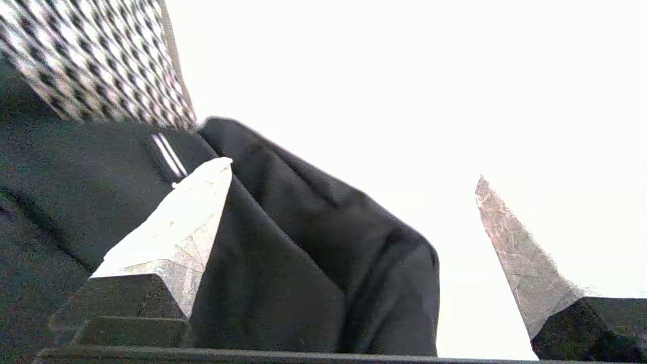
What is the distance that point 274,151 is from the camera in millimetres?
317
